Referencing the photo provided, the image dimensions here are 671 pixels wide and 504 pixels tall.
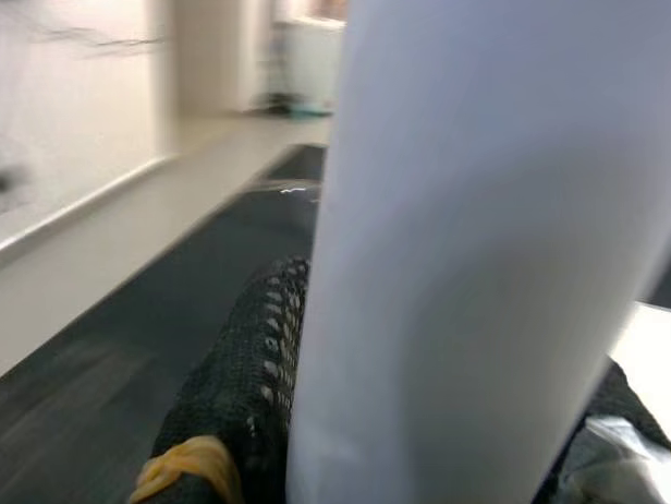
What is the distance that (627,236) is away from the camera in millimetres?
51

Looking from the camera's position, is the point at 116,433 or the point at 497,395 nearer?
the point at 497,395

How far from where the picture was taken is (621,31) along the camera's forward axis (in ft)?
0.14

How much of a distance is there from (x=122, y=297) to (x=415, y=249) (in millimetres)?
339

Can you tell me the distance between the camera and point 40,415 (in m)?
0.24

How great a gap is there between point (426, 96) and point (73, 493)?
251 mm

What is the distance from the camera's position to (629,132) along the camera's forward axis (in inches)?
1.82

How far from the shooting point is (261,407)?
62 millimetres

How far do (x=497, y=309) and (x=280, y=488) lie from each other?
0.04 metres

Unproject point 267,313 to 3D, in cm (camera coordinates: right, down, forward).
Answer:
(-1.1, 1.0, 7.1)

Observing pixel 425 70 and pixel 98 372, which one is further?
pixel 98 372

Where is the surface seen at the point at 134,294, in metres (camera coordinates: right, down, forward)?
(-0.158, 0.033, 0.347)

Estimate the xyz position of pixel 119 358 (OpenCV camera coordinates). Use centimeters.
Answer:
(-14.1, 6.9, 28.8)

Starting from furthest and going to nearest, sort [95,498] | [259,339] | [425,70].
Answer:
[95,498]
[259,339]
[425,70]

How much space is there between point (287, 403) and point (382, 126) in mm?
40

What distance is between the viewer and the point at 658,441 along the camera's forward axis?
6.6 centimetres

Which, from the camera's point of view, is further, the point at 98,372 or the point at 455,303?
the point at 98,372

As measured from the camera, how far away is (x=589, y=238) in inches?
2.00

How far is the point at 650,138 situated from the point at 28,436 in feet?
0.95

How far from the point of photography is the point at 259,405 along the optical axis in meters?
0.06

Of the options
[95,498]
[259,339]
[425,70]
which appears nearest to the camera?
[425,70]

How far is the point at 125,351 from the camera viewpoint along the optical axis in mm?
293
